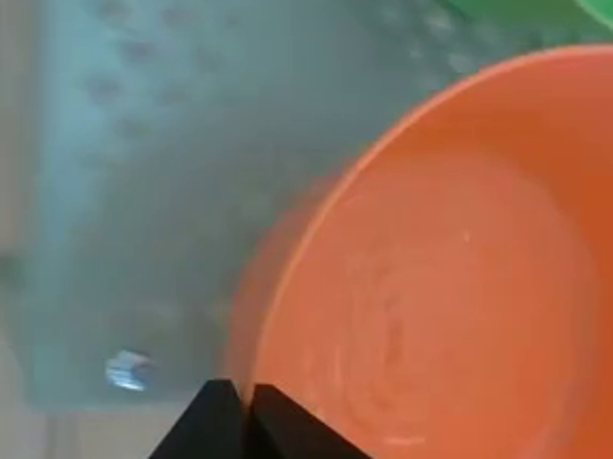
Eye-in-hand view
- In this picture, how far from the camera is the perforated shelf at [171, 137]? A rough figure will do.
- 16 centimeters.
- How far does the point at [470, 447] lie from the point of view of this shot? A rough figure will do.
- 15 centimeters.
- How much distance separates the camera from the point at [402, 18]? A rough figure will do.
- 19 centimeters.
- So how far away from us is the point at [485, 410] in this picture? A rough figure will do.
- 16 centimeters.
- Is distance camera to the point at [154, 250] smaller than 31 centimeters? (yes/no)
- Yes.
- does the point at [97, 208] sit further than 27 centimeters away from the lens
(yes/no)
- No.
